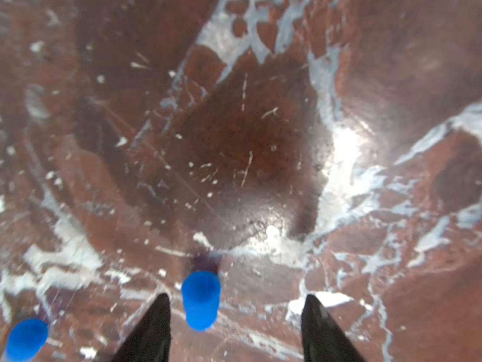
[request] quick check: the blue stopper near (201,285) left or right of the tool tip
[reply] Left
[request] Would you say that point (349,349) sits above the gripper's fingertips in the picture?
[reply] No
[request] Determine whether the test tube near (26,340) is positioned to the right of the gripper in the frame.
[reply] No
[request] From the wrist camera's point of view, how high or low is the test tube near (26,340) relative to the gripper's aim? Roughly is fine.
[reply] Down by 2 in
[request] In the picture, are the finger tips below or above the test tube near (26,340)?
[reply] Above
